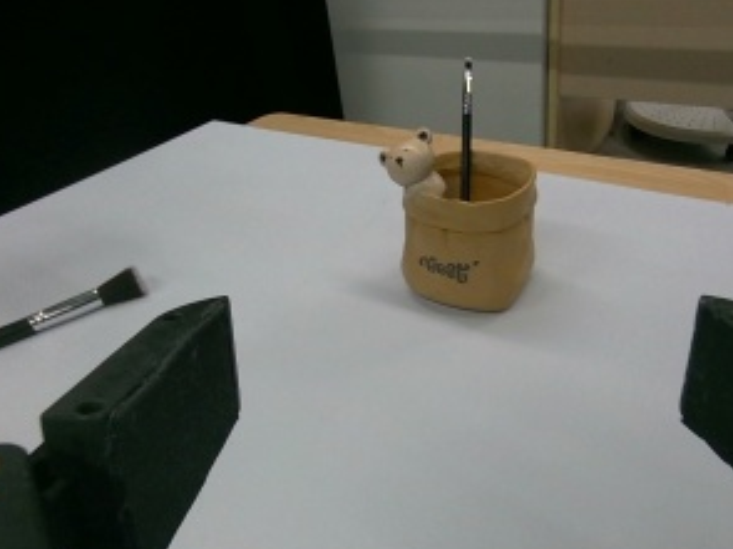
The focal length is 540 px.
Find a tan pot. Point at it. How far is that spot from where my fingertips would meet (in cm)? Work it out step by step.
Where the fingertips would meet: at (453, 319), depth: about 11.2 cm
Tan pot: at (468, 237), depth: about 29.8 cm
Ahead = object depth - fingertip depth = 29.8 - 11.2 = 18.6 cm
Right of the fingertips: about 2.3 cm
Down from the fingertips: about -3.4 cm
Straight-line distance = sqrt(ahead^2 + right^2 + down^2) = sqrt(18.6^2 + 2.3^2 + (-3.4)^2) = 19.0 cm
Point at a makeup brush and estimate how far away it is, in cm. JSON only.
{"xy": [120, 289], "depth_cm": 38.4}
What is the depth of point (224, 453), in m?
0.27
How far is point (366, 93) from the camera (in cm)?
181.2
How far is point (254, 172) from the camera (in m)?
0.56
